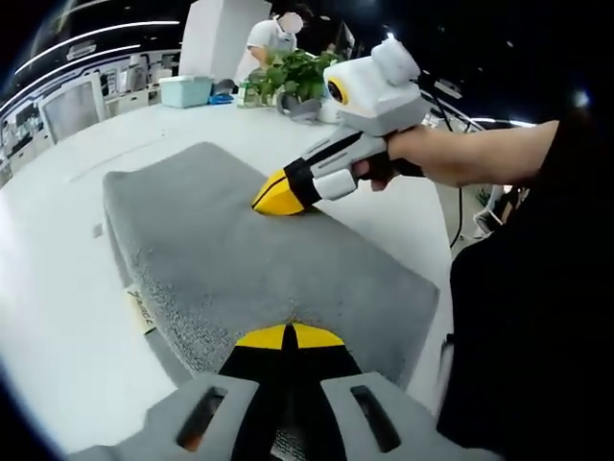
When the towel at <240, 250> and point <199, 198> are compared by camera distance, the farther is point <199, 198>.
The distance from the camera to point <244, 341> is 8 cm.
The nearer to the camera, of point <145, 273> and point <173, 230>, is point <145, 273>.
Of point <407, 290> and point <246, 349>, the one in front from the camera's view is point <246, 349>.
